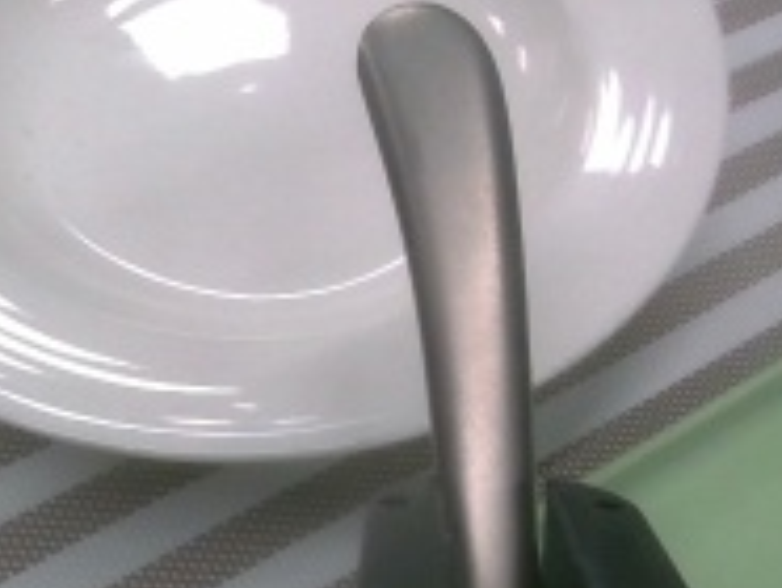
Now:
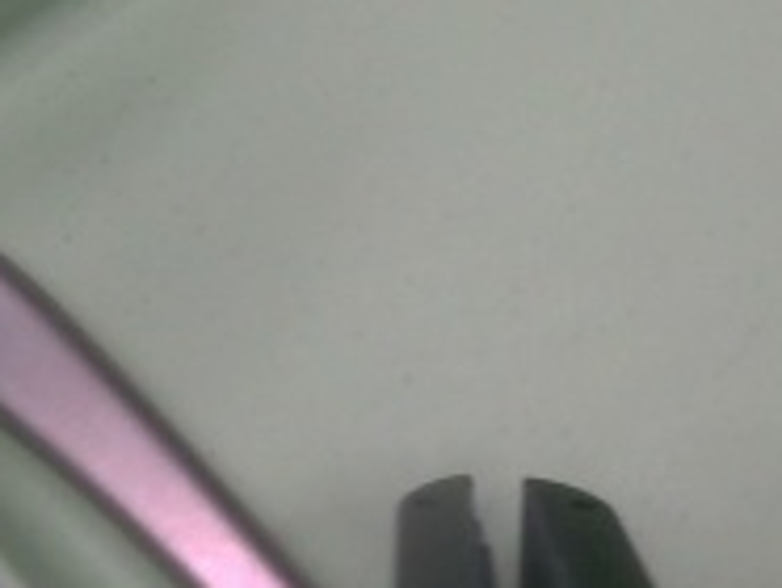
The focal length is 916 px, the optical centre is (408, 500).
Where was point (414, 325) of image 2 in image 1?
out of view
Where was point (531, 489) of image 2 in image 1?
on the gripper
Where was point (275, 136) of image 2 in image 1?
out of view
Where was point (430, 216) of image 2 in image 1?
out of view
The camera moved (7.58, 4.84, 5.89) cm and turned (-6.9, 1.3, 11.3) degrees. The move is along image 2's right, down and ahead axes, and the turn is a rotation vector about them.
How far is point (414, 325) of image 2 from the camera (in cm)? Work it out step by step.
In image 1: out of view, so can't triangulate
Depth ~ 12.6 cm
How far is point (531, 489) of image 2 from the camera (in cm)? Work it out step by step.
In image 1: it moves with the camera, so can't triangulate
Depth ~ 9.7 cm
